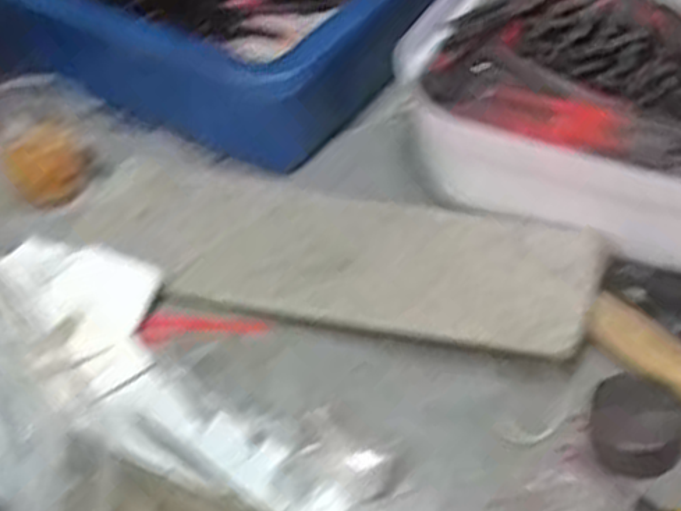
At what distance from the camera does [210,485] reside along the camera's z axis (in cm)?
44.8

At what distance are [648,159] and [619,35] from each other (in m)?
0.10

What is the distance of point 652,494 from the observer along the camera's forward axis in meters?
0.41

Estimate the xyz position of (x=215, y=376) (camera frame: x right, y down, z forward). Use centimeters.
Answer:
(-5.2, 5.1, 48.5)

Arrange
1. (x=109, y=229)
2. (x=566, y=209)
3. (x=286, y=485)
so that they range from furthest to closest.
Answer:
1. (x=109, y=229)
2. (x=566, y=209)
3. (x=286, y=485)

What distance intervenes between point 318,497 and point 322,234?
139 mm

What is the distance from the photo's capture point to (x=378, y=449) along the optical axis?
1.385 feet

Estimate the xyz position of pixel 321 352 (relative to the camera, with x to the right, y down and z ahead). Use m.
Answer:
(-0.008, 0.042, 0.488)

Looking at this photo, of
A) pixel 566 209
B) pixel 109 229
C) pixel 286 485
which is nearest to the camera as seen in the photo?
pixel 286 485

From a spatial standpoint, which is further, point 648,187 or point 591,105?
point 591,105

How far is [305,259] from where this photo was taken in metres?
0.52

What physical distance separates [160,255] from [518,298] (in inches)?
7.01

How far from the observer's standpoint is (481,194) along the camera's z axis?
512mm

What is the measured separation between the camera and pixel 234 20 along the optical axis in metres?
0.67

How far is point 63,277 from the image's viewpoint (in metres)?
0.51

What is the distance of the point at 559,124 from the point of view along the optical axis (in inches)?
19.69

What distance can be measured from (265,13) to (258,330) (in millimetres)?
248

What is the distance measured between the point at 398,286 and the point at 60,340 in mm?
144

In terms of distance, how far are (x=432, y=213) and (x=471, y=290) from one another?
56 millimetres

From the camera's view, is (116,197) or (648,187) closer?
(648,187)

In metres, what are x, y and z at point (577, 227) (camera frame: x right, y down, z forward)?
(0.106, -0.012, 0.493)

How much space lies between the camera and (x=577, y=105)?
20.01 inches
